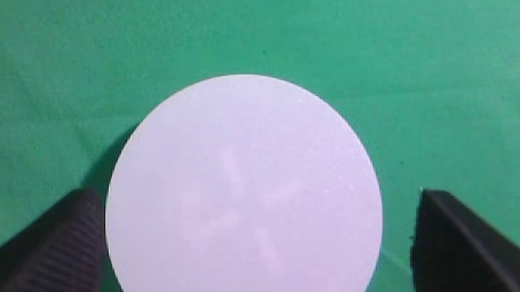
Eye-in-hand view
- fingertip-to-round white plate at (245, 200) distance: 12.2 centimetres
